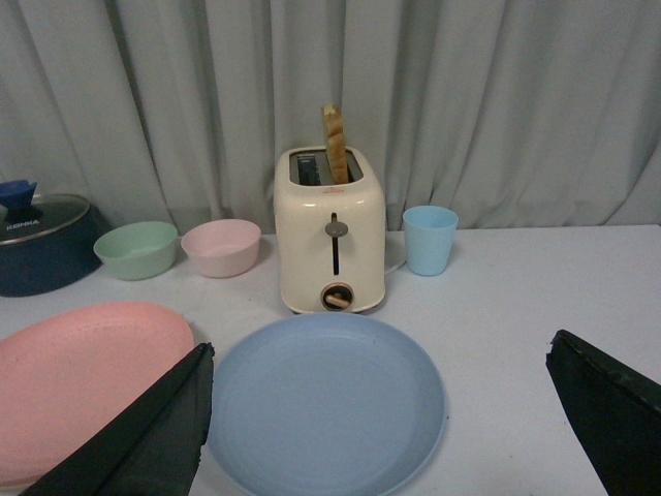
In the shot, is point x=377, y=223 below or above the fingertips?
above
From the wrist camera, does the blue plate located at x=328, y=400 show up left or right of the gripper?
left
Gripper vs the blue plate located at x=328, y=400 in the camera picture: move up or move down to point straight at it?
down
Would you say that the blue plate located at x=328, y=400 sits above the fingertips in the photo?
no
